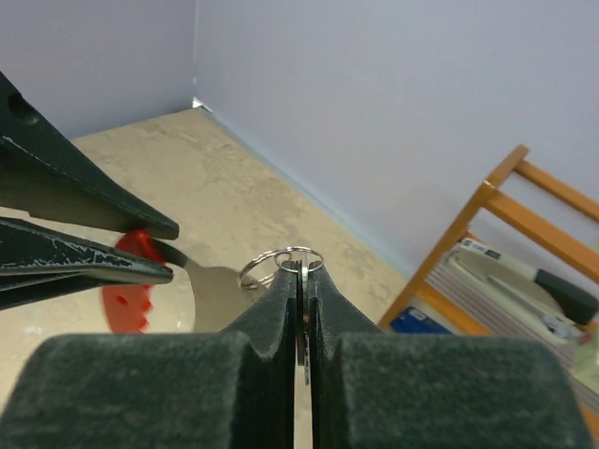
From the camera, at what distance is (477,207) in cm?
30.8

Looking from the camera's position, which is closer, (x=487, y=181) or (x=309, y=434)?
(x=309, y=434)

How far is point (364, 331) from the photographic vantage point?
7.9 centimetres

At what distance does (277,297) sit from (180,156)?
0.655 metres

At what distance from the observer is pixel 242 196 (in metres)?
0.662

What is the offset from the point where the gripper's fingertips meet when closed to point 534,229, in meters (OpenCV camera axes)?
(0.182, -0.016, 0.137)

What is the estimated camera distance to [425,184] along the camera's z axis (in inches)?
22.25

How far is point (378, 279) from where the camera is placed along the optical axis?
60.4 centimetres

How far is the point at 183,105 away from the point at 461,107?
630 mm

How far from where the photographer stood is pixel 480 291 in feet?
1.378

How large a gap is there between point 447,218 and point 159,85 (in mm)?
638

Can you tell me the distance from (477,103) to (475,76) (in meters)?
0.033

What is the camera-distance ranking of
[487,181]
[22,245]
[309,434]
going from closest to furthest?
[309,434] < [22,245] < [487,181]

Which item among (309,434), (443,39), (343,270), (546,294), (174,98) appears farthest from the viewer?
(174,98)

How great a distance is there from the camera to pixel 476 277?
42.2 cm

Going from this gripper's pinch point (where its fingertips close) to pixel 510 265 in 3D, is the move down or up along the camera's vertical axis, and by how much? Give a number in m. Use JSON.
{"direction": "down", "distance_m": 0.023}

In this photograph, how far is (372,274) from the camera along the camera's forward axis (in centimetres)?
60.9

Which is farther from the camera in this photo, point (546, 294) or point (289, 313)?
point (546, 294)

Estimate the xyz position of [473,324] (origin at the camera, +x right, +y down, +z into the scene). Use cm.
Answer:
(17.5, 9.9, 38.2)

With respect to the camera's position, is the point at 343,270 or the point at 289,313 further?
the point at 343,270

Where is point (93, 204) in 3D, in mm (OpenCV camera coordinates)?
(-81, -9, 138)

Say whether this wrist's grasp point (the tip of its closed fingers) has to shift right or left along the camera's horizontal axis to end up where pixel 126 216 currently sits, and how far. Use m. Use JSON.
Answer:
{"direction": "left", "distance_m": 0.072}

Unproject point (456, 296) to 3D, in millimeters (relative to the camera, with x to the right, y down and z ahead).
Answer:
(170, 75, 414)

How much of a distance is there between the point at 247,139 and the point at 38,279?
2.235ft

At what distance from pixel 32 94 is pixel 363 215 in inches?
23.62

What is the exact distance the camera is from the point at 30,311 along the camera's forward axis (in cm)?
43.6

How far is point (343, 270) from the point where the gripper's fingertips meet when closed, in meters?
0.456
